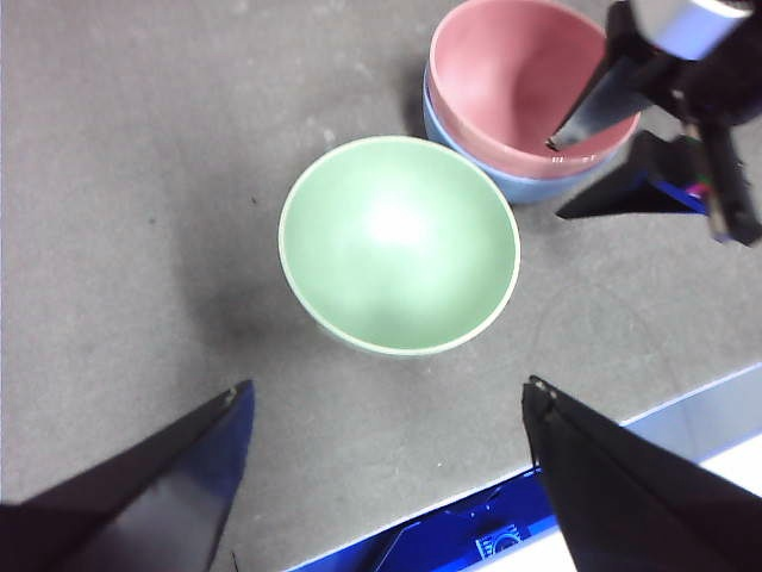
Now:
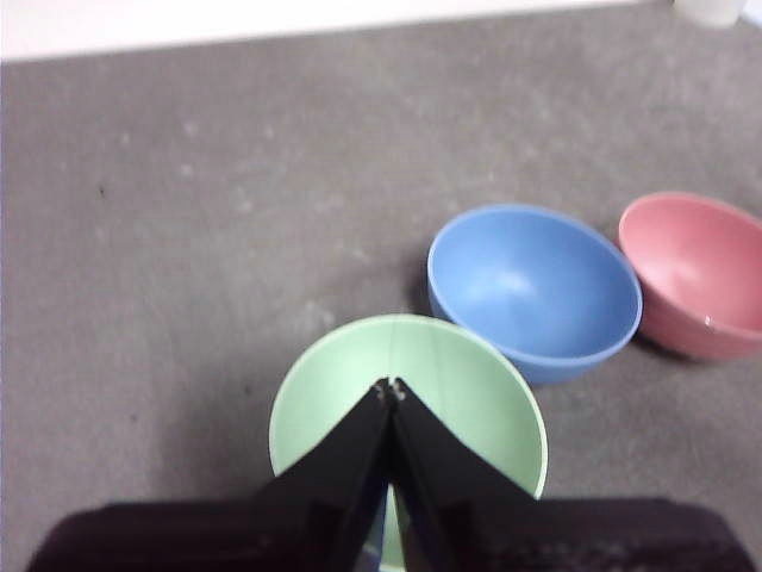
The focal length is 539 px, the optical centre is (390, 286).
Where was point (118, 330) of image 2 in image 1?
[127, 137]
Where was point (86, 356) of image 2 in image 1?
[100, 161]
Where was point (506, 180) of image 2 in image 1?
out of view
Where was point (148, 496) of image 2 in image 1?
[174, 291]
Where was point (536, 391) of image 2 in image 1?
[519, 214]
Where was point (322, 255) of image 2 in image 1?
[322, 67]
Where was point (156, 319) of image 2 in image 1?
[162, 128]
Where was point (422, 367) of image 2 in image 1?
[415, 188]
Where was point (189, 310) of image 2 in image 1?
[193, 120]
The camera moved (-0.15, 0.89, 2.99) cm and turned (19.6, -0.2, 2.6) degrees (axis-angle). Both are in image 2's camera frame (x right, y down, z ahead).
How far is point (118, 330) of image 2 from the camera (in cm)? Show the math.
In image 1: (127, 137)
Lens distortion: small
With the camera's turn undone = (127, 137) rotated by (-19.6, 0.2, -2.6) degrees = (135, 337)
Shift in x = 135 − 118 = 17 px
Pixels from centre = 135 − 390 = -255 px
Depth = (focal length × move right − pixels from centre × move ahead) ÷ shift = (539 × (-0.15) − (-255) × 2.99) ÷ 17 = (-80.85 − (-762.45)) ÷ 17 = 681.6 ÷ 17 = 40.1 cm
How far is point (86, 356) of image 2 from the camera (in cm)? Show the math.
In image 1: (100, 161)
Lens distortion: small
With the camera's turn undone = (100, 161) rotated by (-19.6, 0.2, -2.6) degrees = (106, 361)
Shift in x = 106 − 86 = 20 px
Pixels from centre = 106 − 390 = -284 px
Depth = (focal length × move right − pixels from centre × move ahead) ÷ shift = (539 × (-0.15) − (-284) × 2.99) ÷ 20 = (-80.85 − (-849.16)) ÷ 20 = 768.31 ÷ 20 = 38.4 cm
